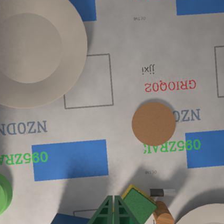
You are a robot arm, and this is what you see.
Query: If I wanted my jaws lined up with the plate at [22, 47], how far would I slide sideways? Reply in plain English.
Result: Maybe 0.175 metres left.
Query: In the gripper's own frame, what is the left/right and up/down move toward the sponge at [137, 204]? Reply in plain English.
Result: 0.045 metres right and 0.100 metres down in the gripper's frame.
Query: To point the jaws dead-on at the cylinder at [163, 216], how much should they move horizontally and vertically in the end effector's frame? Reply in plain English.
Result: Adjust 0.087 metres right and 0.112 metres down.
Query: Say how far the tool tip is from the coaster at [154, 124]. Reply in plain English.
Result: Around 0.241 metres, I'd say.
